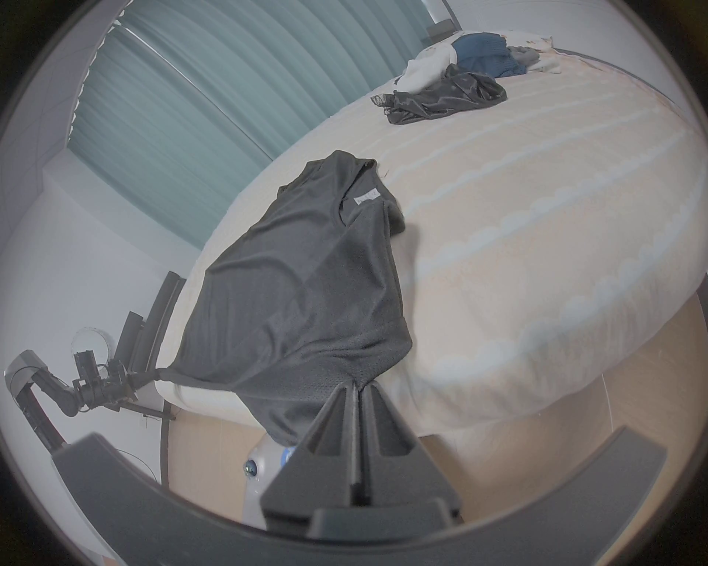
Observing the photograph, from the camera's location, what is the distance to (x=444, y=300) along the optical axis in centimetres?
12.4

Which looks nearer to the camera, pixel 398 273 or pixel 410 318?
pixel 410 318

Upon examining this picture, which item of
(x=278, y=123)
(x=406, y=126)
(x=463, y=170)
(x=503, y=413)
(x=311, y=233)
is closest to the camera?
(x=503, y=413)

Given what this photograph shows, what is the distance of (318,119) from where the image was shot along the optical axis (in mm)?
1206

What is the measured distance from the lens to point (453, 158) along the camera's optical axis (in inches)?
7.34

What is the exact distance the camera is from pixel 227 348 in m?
0.246

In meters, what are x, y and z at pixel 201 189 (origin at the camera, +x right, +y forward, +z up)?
(-1.559, 1.526, 0.960)

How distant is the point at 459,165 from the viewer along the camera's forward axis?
176 millimetres

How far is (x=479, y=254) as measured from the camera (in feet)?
0.402

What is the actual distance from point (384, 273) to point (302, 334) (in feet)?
0.303

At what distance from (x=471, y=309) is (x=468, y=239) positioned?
5.7cm

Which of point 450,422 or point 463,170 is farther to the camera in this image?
point 463,170

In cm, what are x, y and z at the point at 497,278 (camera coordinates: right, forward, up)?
(9.5, 10.8, 0.4)

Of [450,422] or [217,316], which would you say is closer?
[450,422]

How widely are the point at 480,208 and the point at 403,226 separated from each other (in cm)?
7.0

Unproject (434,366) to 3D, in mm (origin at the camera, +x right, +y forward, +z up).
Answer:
(51, 109, -52)

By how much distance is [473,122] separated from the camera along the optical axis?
19.8 cm

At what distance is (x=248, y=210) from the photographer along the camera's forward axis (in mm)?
646

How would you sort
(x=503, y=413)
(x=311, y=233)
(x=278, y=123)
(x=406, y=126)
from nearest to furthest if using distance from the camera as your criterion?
(x=503, y=413), (x=311, y=233), (x=406, y=126), (x=278, y=123)

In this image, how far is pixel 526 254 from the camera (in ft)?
0.332

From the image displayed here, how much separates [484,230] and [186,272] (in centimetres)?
292.5

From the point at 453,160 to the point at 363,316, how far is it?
20.7 centimetres

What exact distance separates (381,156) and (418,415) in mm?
342
